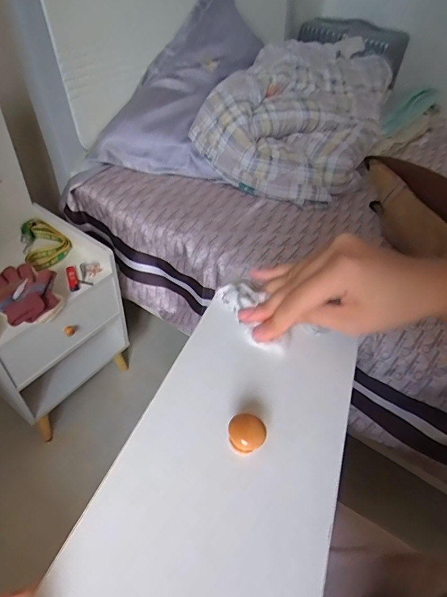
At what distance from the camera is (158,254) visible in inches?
35.61

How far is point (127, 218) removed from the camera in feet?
2.99

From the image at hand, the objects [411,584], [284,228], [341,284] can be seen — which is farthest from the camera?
[284,228]

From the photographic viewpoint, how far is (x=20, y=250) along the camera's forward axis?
94.4cm

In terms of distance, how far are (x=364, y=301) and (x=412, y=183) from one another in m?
0.64

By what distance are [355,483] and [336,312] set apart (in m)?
0.87

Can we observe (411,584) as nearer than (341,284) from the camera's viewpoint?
No

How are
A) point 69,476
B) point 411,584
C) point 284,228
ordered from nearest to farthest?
point 411,584 < point 284,228 < point 69,476

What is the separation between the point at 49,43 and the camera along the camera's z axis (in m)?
0.82

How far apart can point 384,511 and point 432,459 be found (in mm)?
379

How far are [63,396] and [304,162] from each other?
83.7 cm

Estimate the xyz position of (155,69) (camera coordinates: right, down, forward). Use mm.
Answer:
(-184, -621, 1035)

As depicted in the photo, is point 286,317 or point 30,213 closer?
point 286,317

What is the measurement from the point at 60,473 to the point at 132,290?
1.692 ft

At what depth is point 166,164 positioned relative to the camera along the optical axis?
98.8 centimetres

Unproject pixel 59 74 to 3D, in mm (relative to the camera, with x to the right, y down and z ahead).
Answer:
(-371, -504, 858)

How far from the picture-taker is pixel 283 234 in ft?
2.87

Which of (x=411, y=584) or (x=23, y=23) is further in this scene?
(x=23, y=23)

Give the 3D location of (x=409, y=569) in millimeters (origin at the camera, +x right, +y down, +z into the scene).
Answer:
(196, 285, 401)

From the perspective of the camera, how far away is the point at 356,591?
15.28 inches

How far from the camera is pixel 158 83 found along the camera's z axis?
3.363 ft

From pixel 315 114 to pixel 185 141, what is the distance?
0.34m

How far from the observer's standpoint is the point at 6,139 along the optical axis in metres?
0.83
